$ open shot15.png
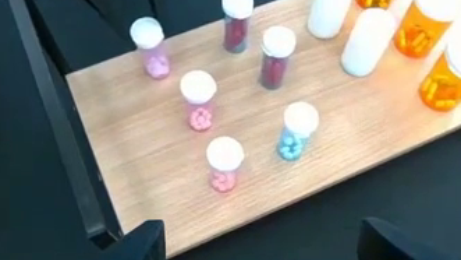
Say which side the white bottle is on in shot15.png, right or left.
Right
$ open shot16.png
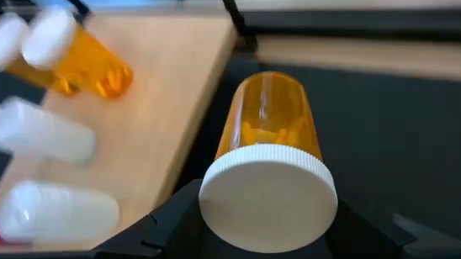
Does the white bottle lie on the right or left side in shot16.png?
Left
